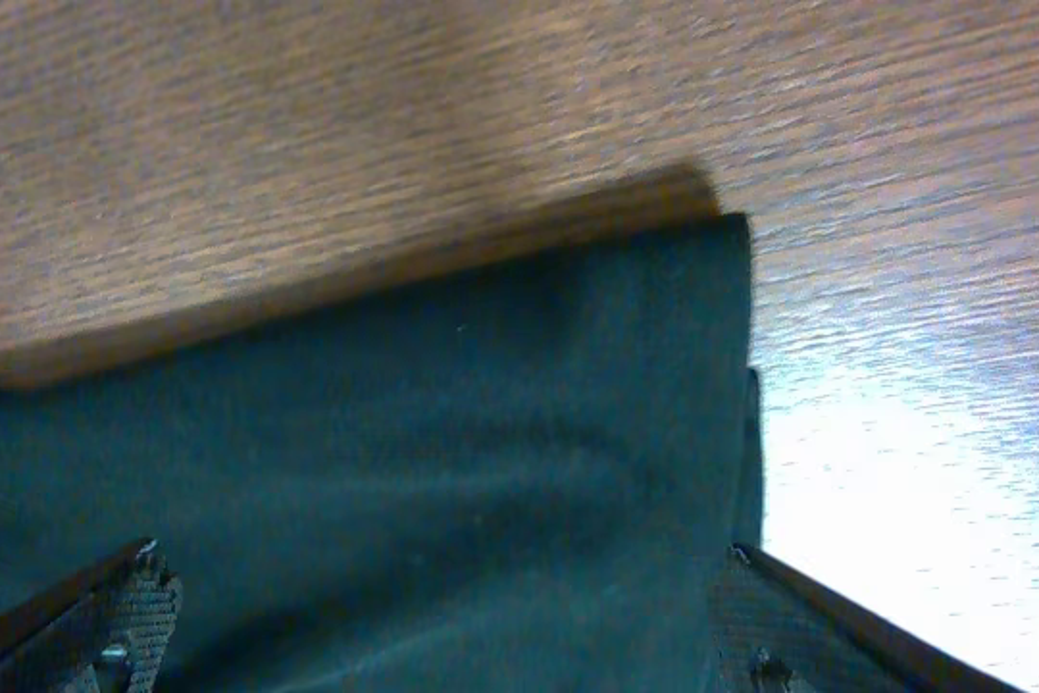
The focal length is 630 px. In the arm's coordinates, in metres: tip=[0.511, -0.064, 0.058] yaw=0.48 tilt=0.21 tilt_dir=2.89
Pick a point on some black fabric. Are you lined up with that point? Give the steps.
Black fabric: at (428, 472)
Where the gripper would land: (479, 420)
Offset right in the image ≈ -0.013 m
Offset up in the image ≈ -0.016 m
Image right, in the arm's axes = (cos(yaw), sin(yaw)) = (cos(0.48), sin(0.48)) = (0.887, 0.462)
Image up, in the arm's axes = (-sin(yaw), cos(yaw)) = (-0.462, 0.887)
Move = offset right · image right + offset up · image up = -0.013 · (0.887, 0.462) + (-0.016) · (-0.462, 0.887) = (-0.004, -0.020) m
New position = tip + move = (0.511, -0.064) + (-0.004, -0.020) = (0.507, -0.084) m
Length of the move = √((-0.004)² + (-0.020)²) = 0.02040 m
Lined up (within 0.02 m)? 0.02040 ≥ 0.02, so no
